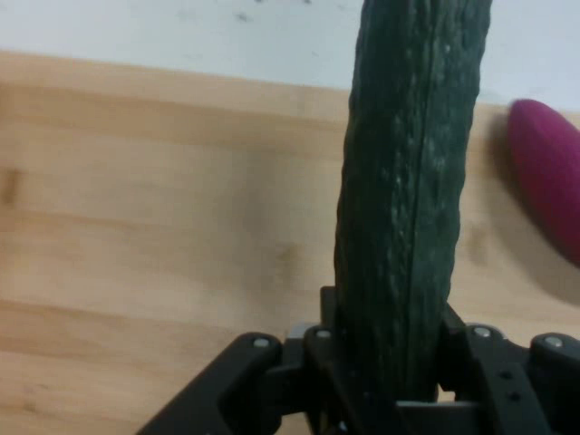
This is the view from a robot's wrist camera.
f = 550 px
- Which is the more faraway one, point column 438, row 89 or point column 16, row 173?
= point column 16, row 173
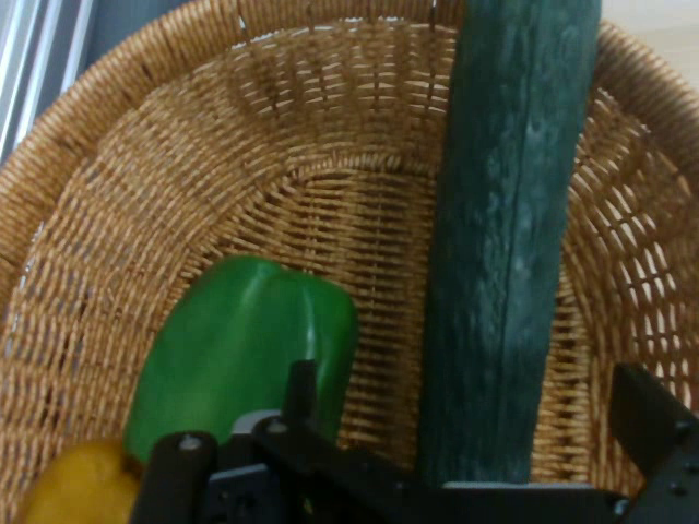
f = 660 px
- Which is the more faraway one, point column 95, row 33 or point column 187, row 130?
= point column 95, row 33
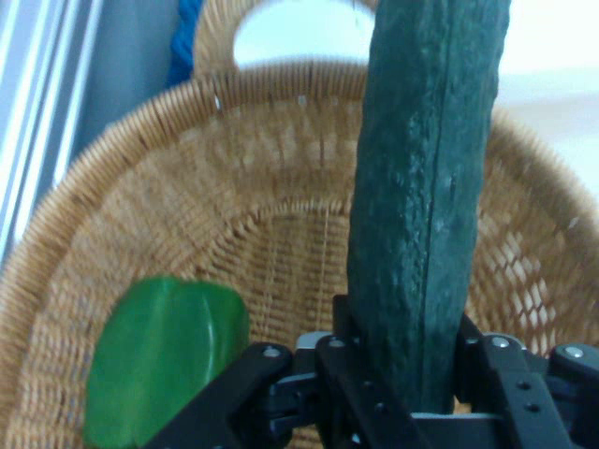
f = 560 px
- Which is the more faraway one, point column 395, row 185 or point column 241, row 97?
= point column 241, row 97
